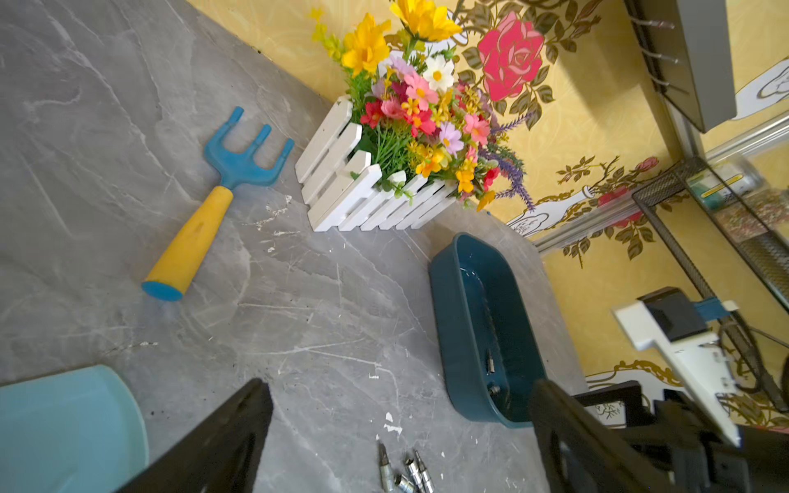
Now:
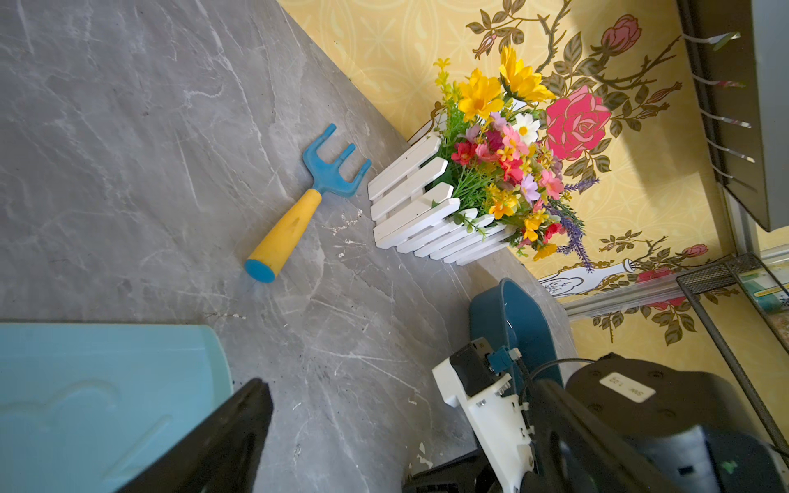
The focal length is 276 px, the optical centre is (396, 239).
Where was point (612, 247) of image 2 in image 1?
[570, 177]
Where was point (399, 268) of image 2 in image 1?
[343, 247]
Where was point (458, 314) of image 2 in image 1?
[418, 278]
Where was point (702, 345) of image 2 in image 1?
[660, 253]
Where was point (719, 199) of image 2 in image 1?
[661, 108]
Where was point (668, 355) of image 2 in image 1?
[632, 269]
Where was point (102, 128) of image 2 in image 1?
out of view
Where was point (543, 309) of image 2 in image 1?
[509, 253]
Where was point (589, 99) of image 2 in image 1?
[519, 26]
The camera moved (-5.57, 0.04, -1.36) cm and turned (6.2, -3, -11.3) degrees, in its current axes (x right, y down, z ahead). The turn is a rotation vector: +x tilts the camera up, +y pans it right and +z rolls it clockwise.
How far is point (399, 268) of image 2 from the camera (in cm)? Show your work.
Same point in image 1: (343, 247)
Lens distortion: small
With the camera's turn undone = (343, 247) rotated by (-6.2, 3, 11.3) degrees = (354, 268)
Disparity in x = 354 − 399 = -45 px
Pixels from centre = 354 − 396 = -42 px
Depth = (focal length × move right − pixels from centre × move ahead) ÷ disparity = (276 × (-5.57) − (-42) × (-1.36)) ÷ (-45) = (-1537.32 − 57.12) ÷ (-45) = -1594.44 ÷ (-45) = 35.4 cm
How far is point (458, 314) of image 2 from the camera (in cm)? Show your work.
Same point in image 1: (418, 278)
Lens distortion: small
With the camera's turn undone = (418, 278) rotated by (-6.2, 3, 11.3) degrees = (422, 314)
Disparity in x = 422 − 458 = -36 px
Pixels from centre = 422 − 396 = 26 px
Depth = (focal length × move right − pixels from centre × move ahead) ÷ disparity = (276 × (-5.57) − 26 × (-1.36)) ÷ (-36) = (-1537.32 − (-35.36)) ÷ (-36) = -1501.96 ÷ (-36) = 41.7 cm
